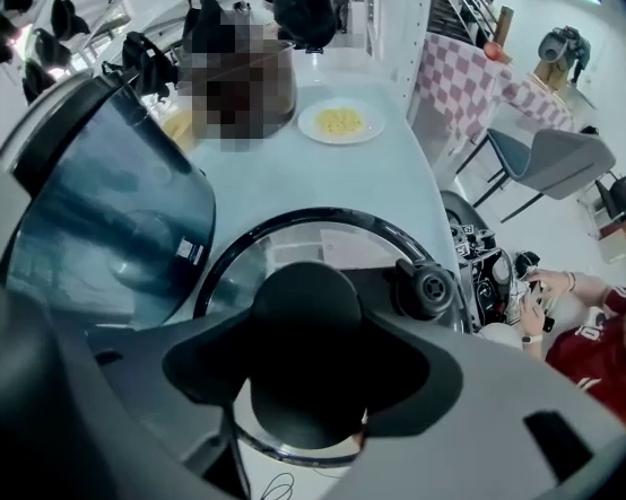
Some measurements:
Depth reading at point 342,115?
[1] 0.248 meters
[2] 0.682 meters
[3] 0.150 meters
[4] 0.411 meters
[1] 0.248 meters
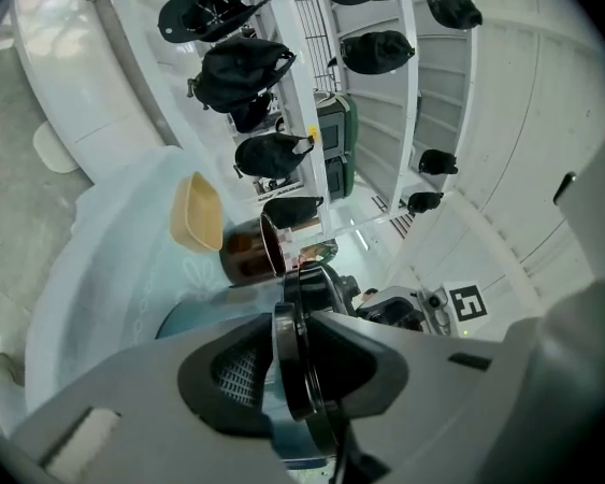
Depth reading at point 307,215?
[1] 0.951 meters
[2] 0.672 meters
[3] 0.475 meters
[2] 0.672 meters
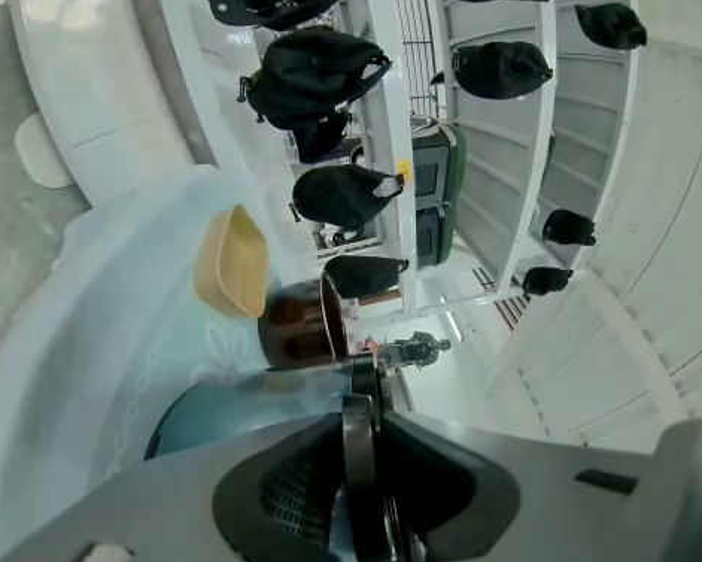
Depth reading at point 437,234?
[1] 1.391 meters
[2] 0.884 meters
[2] 0.884 meters
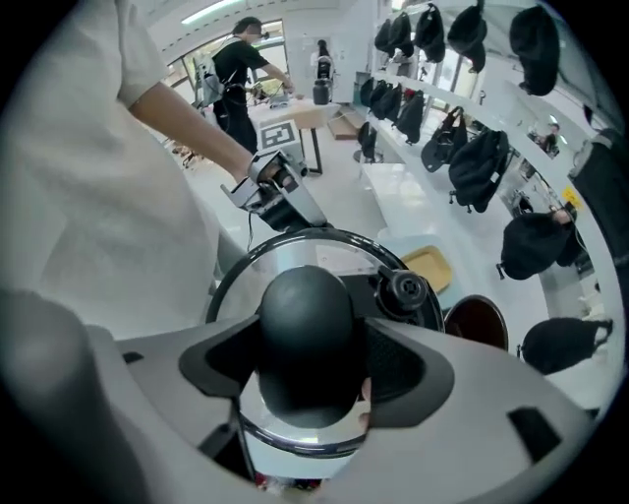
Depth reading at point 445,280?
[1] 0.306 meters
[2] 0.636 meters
[1] 0.306 meters
